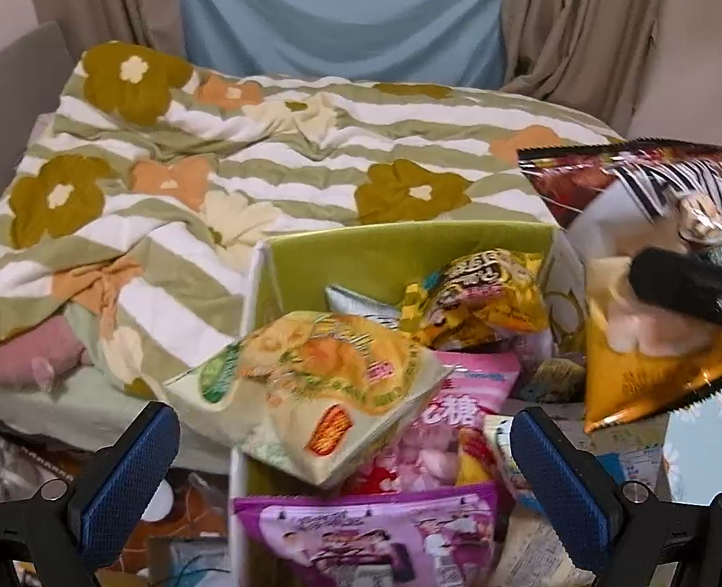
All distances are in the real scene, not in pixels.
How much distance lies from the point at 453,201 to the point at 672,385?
0.75 metres

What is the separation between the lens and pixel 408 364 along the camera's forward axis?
0.580 feet

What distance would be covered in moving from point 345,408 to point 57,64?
144.5cm

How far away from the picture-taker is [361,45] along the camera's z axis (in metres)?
1.24

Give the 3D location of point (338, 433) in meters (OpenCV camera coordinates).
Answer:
(-0.008, 0.053, 0.143)

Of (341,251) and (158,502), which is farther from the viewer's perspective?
(158,502)

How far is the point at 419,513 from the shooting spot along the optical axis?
17.7 cm

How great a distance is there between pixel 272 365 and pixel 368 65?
56.19 inches

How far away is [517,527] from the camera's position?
0.18 m

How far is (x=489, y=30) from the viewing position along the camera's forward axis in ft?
3.82

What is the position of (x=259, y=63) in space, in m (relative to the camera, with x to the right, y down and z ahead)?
(-0.377, -0.873, 1.271)

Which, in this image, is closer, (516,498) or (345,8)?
(516,498)

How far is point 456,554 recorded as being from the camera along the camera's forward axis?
5.86 inches

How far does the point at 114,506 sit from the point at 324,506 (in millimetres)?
133

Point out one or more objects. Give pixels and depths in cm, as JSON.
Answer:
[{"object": "yellow bag", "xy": [477, 299], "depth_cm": 25.5}, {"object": "green-striped flowered duvet", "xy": [253, 159], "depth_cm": 87.5}, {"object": "purple packet", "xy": [381, 568], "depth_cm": 13.5}, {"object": "pale yellow packet", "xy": [323, 383], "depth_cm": 16.1}, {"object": "green-lined box", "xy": [400, 242], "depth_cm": 31.1}, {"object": "pink candy bag", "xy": [451, 415], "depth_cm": 21.4}]

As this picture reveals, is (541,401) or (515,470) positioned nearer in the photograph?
(515,470)

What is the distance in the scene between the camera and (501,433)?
7.75 inches

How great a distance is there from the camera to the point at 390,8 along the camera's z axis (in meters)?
1.12
